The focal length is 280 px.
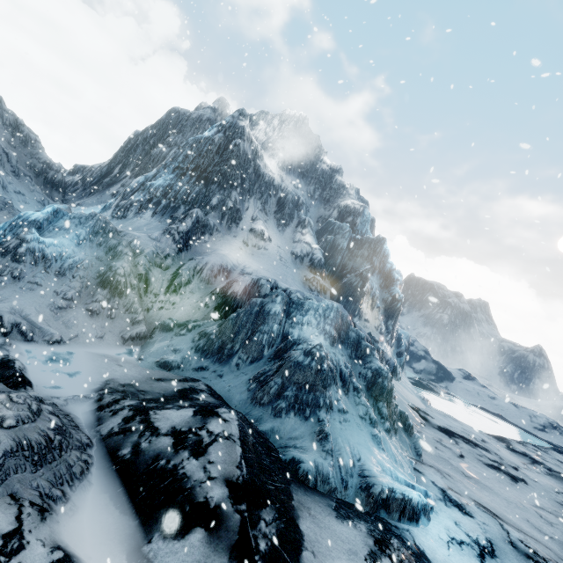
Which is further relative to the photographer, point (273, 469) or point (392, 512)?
point (392, 512)

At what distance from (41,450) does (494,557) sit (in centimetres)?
1227

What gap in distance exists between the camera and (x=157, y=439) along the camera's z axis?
651 cm

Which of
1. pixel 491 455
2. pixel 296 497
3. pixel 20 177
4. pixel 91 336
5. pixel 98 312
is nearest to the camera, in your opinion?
pixel 296 497

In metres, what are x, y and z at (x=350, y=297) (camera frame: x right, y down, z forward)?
(6.52, 1.54, 26.58)

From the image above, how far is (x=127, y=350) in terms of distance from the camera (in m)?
12.0

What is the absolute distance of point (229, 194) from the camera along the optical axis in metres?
24.9

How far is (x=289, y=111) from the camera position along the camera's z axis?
40.2m

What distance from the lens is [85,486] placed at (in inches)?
213

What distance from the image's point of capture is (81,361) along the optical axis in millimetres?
9641

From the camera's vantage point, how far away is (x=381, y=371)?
13461mm

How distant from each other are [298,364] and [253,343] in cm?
252

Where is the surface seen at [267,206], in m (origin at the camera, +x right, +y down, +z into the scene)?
(-1.42, -7.81, 29.22)

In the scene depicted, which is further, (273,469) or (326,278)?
(326,278)

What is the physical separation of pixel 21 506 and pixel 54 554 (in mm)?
940

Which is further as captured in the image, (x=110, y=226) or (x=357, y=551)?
(x=110, y=226)

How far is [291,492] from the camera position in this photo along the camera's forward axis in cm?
677

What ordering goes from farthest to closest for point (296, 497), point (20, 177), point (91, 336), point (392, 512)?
point (20, 177) → point (91, 336) → point (392, 512) → point (296, 497)

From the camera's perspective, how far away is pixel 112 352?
1122 cm

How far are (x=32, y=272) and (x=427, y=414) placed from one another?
2471 cm

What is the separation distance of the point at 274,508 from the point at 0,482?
15.8 feet

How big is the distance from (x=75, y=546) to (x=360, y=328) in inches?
553

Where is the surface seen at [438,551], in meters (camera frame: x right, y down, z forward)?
(4.25, 7.29, 7.61)
